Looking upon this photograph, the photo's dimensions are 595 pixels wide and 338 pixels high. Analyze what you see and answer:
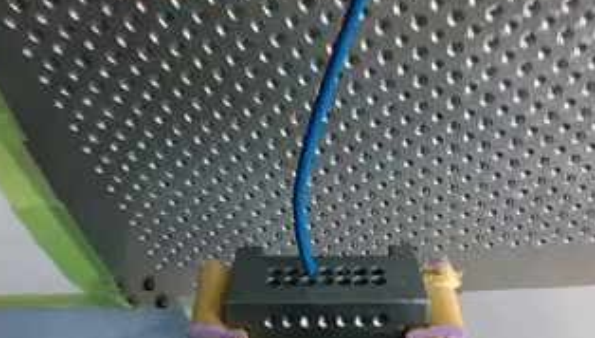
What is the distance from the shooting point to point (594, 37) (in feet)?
1.038

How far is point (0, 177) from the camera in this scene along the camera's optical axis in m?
0.432

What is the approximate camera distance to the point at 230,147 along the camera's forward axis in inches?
15.52

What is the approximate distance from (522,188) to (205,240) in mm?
251

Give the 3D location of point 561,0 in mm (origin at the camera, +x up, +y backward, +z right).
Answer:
(89, -303, 140)

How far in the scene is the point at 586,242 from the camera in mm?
441

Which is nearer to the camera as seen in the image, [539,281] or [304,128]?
[304,128]

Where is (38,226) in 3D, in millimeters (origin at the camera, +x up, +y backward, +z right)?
(-47, -470, -209)

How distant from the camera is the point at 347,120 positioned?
370mm

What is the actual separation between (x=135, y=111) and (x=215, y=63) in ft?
0.226

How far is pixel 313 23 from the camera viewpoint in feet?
1.061

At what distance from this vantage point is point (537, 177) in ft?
1.312

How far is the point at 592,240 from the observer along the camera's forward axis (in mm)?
440

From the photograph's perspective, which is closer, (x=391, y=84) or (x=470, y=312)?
(x=391, y=84)

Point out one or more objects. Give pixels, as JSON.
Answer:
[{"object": "black connector block", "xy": [324, 299]}, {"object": "blue cable", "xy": [315, 133]}]

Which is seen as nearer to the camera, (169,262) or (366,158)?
(366,158)

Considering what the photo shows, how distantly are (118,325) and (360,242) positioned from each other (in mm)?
301

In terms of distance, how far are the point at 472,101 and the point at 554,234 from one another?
0.515 ft
